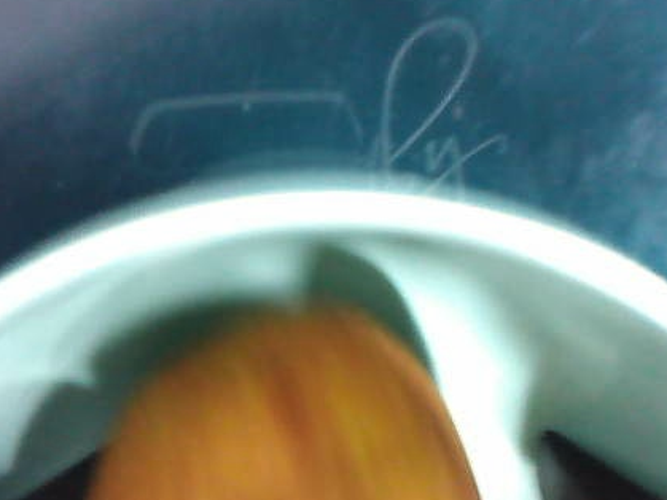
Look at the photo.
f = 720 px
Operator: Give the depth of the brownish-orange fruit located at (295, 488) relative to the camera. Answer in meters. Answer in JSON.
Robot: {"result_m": 0.084}
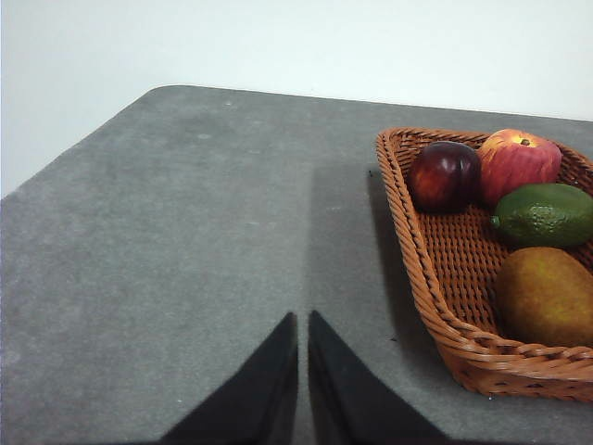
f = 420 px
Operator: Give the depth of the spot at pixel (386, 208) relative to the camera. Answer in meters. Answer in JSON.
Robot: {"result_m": 0.411}
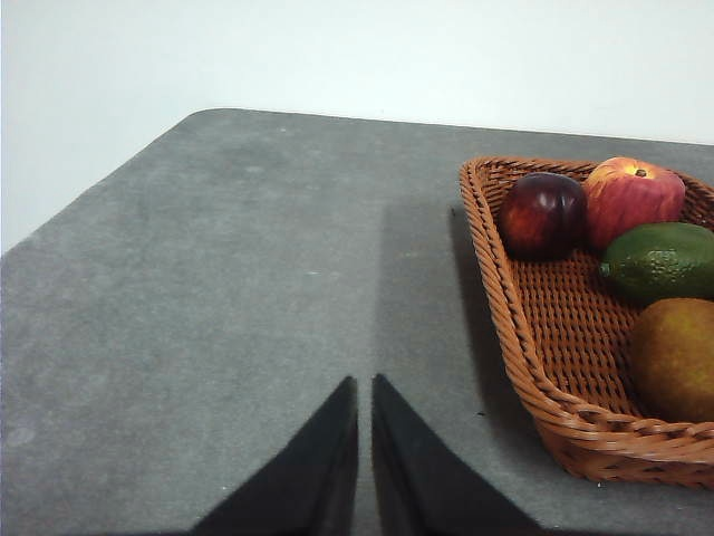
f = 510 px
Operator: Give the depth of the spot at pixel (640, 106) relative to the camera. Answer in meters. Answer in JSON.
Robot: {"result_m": 0.682}
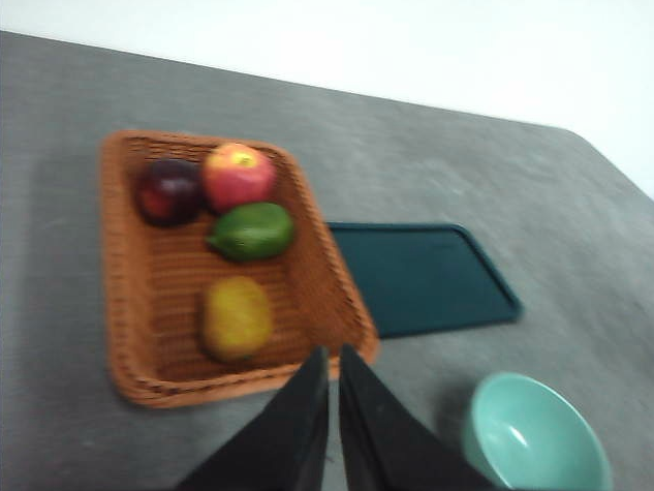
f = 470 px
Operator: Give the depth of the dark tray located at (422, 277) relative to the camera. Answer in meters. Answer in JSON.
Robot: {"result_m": 0.551}
